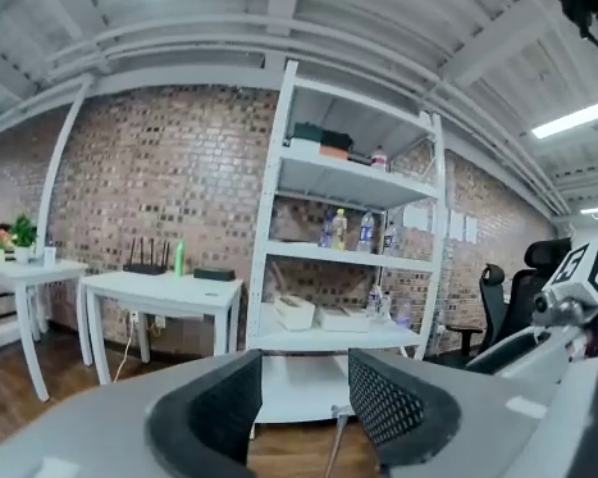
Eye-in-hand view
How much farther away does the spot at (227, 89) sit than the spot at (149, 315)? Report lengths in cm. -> 20.9
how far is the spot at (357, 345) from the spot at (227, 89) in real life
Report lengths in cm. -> 210.4
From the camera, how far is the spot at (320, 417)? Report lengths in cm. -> 75.3
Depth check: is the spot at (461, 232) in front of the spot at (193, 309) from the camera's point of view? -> no
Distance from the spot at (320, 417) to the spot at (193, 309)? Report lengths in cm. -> 83.8
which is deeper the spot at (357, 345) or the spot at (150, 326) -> spot at (150, 326)
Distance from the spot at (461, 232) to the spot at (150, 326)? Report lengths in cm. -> 308.4
